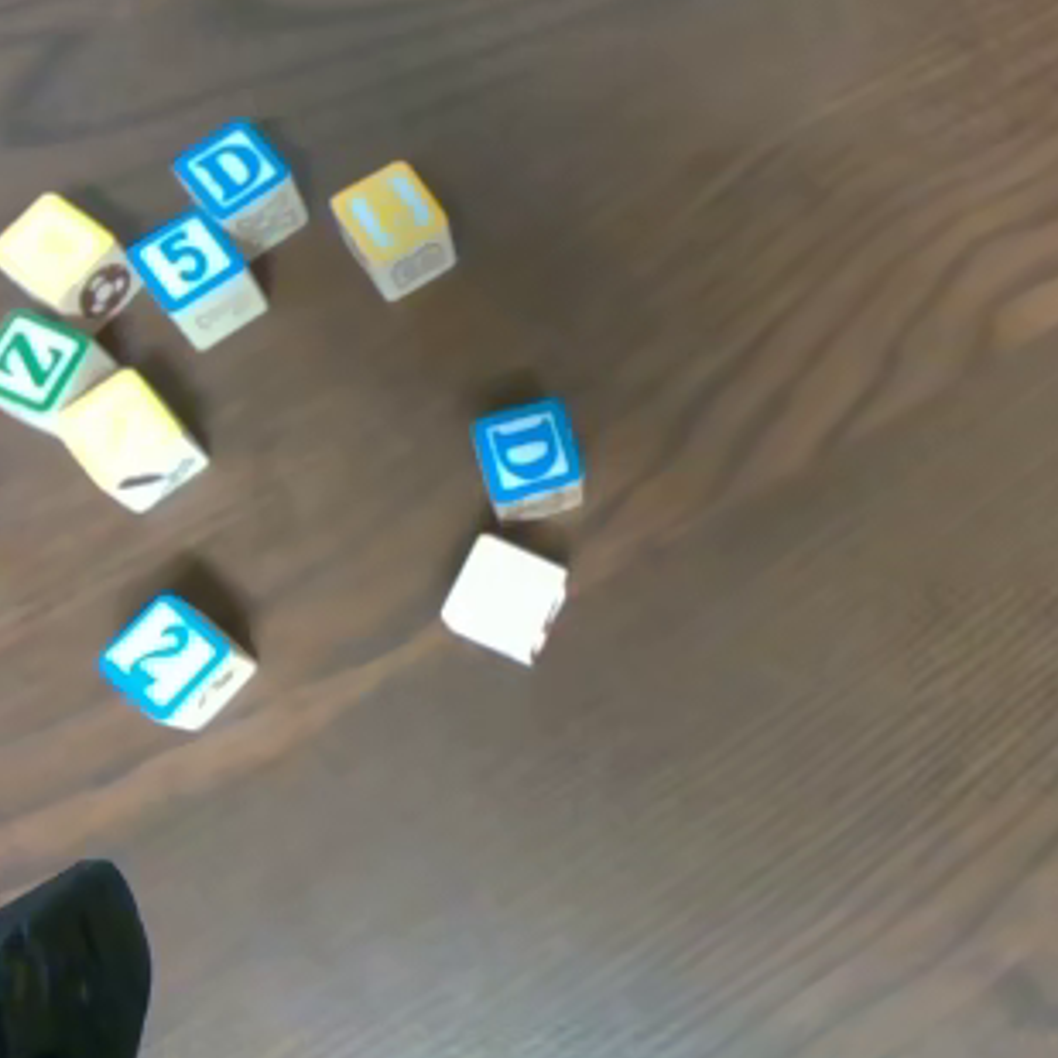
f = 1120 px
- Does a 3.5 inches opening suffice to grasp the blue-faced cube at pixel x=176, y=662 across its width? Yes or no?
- yes
